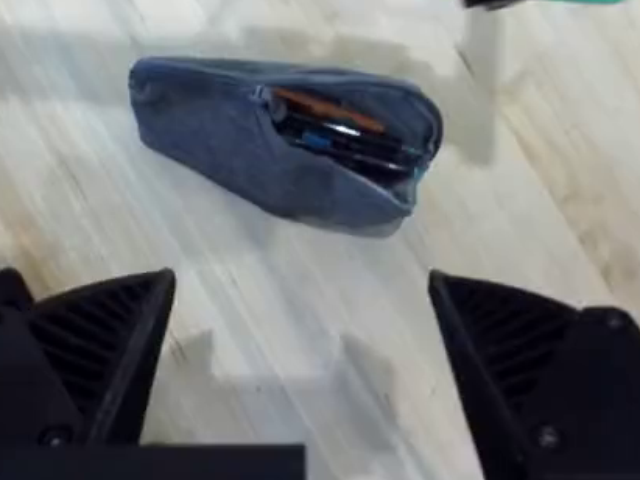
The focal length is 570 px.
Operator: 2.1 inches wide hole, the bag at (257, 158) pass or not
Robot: No.
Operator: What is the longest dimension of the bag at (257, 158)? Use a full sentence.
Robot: At its longest, the bag at (257, 158) measures roughly 9.0 inches.
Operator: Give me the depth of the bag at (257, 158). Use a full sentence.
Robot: The depth of the bag at (257, 158) is 16.0 inches.
